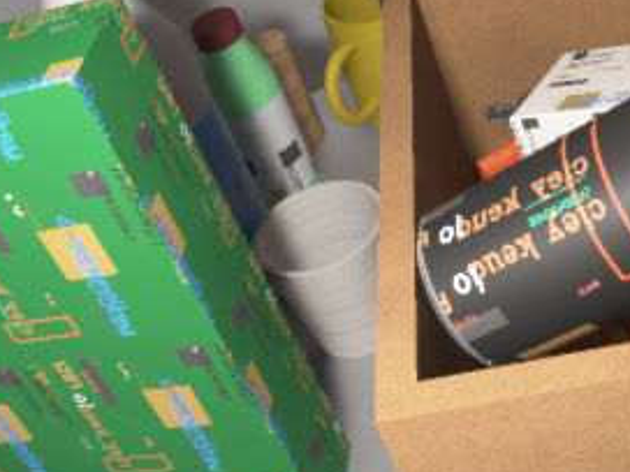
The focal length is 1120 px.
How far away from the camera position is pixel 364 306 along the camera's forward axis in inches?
23.52

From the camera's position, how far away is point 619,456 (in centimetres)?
36.0

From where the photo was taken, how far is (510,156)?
0.519 meters

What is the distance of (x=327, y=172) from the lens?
30.24 inches

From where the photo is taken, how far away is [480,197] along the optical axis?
0.393 m

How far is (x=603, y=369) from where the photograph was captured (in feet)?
1.123

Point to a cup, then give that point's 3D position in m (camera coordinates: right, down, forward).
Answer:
(318, 241), at (0.002, 0.003, 0.642)

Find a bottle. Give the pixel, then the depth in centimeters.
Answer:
(253, 107), 69.3 centimeters

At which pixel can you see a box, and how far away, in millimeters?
(19, 283), 448 millimeters
